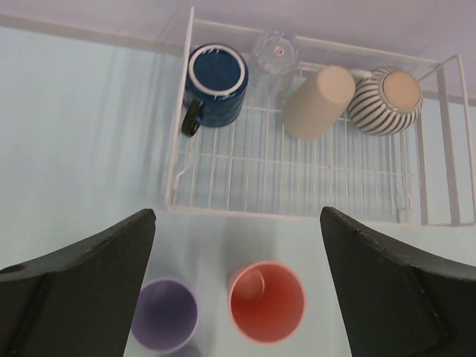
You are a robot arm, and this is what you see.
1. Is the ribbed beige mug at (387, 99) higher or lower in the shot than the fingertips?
Higher
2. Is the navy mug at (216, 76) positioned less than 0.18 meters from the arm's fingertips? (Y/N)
N
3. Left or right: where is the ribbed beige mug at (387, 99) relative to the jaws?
Right
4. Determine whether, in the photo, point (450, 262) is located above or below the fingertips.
Below
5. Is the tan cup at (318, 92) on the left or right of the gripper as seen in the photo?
Right
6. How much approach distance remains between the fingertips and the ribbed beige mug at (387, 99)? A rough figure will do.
0.26 meters
